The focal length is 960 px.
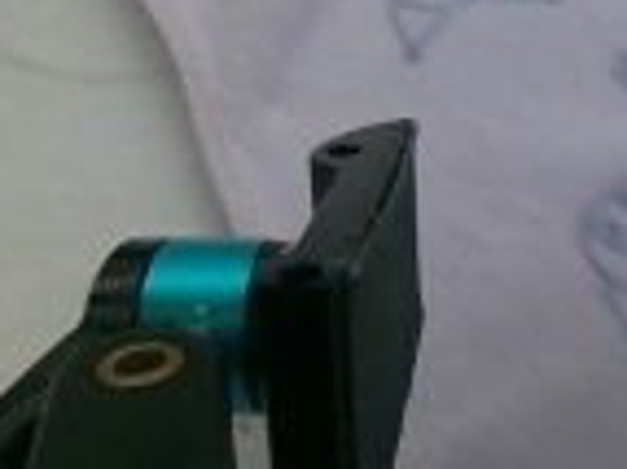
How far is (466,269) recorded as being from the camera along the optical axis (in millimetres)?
121

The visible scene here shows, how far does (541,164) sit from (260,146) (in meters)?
0.04

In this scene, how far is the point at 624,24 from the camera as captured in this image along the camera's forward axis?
0.512 feet

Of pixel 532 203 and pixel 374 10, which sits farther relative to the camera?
pixel 374 10

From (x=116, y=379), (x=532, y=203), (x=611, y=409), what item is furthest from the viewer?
(x=532, y=203)

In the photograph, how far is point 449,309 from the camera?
0.382 ft

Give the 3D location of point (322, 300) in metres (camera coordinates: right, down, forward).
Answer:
(0.001, 0.005, 0.072)

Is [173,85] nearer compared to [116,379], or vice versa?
[116,379]

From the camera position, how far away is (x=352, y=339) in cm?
7.4

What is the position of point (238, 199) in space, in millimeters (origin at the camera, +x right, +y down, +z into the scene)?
(-9, -5, 134)

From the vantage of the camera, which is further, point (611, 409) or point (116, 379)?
point (611, 409)

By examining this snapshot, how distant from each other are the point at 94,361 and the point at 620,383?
0.06 m

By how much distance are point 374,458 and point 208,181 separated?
6.8cm

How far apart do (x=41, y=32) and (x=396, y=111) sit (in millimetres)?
58

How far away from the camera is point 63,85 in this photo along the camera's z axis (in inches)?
6.04

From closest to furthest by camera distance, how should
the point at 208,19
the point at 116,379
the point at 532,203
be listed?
the point at 116,379 → the point at 532,203 → the point at 208,19

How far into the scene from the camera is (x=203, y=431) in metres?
0.07

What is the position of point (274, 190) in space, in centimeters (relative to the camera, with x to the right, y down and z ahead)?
(-0.5, -0.6, 12.9)

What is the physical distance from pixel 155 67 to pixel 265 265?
83mm

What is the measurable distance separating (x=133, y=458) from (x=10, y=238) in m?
0.08

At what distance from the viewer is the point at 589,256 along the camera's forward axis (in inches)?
4.82

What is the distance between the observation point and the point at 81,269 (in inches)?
5.39

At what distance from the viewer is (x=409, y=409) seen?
0.11 metres
